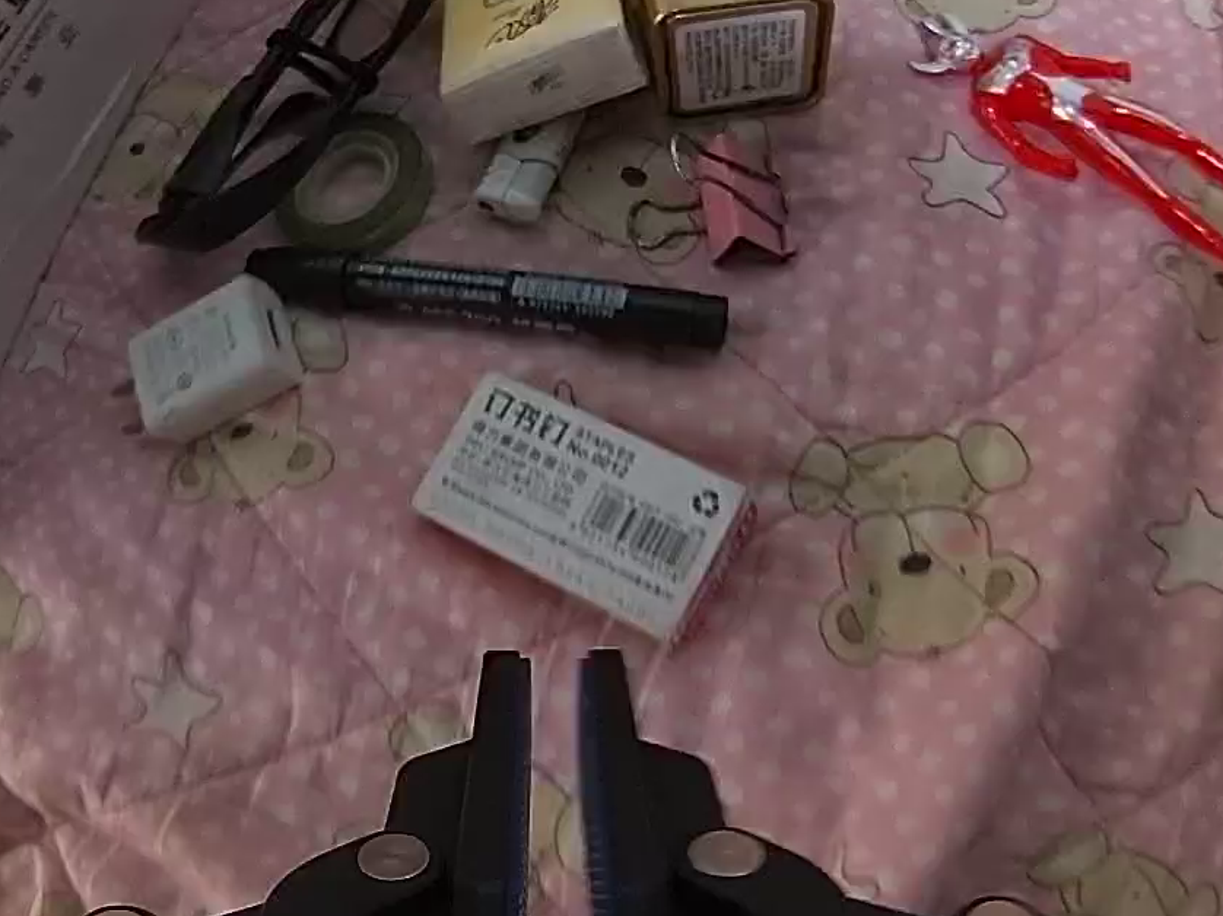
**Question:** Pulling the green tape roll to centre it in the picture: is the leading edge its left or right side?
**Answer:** Right.

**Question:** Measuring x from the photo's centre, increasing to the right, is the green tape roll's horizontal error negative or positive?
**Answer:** Negative.

